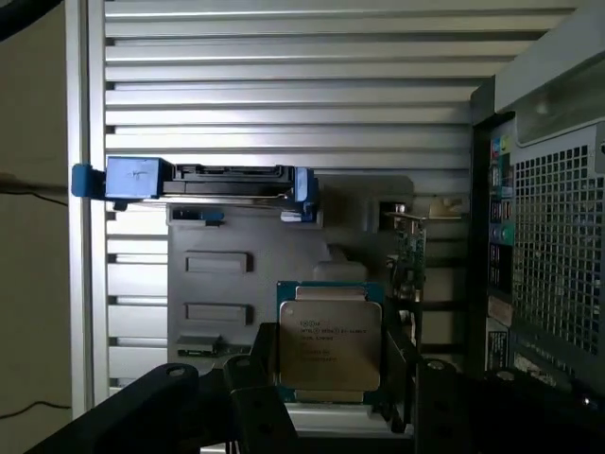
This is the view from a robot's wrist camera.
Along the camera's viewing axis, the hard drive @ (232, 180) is 18.2 cm out.
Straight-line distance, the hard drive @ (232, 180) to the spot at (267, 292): 16.8 cm.
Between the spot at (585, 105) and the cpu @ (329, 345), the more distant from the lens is the spot at (585, 105).
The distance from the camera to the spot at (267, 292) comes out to 33.0 cm.
